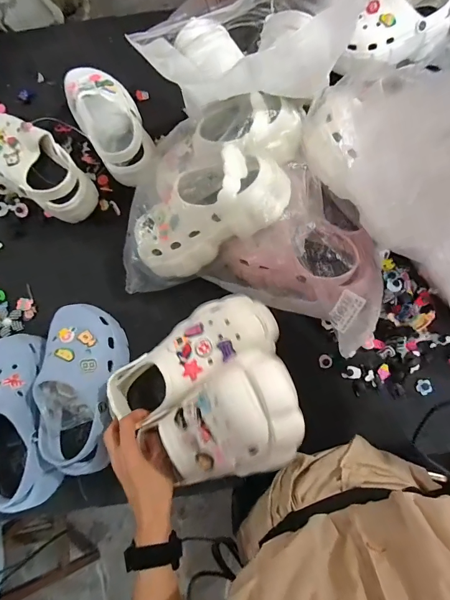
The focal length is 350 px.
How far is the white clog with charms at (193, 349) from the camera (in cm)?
48.9
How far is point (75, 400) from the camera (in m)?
0.488
